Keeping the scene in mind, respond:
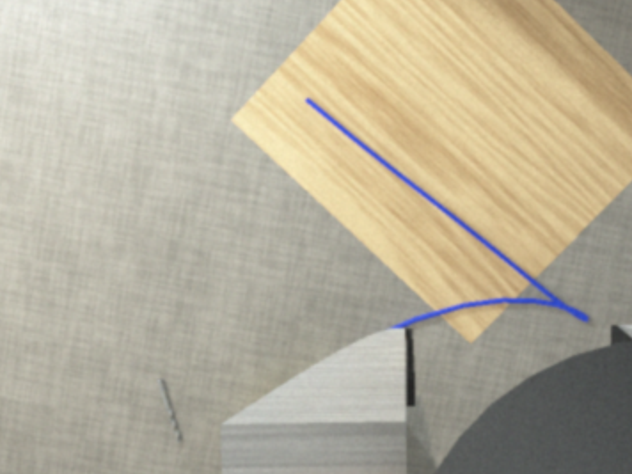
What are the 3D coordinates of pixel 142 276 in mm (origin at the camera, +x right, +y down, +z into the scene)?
(-136, 29, 483)

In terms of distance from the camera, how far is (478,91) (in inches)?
16.03

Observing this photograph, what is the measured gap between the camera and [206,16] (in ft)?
1.419

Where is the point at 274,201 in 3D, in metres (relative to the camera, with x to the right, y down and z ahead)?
(-0.032, -0.029, 0.453)

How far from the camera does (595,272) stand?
42.0 cm

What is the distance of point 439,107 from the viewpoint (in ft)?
1.361

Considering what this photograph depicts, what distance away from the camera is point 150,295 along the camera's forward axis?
0.485 meters

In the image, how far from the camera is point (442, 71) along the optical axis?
16.10 inches

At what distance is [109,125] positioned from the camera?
1.519 feet

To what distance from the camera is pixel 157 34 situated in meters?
0.442

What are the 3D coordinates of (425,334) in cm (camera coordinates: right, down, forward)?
(9.0, 7.9, 45.3)

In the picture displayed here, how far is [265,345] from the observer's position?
1.567ft
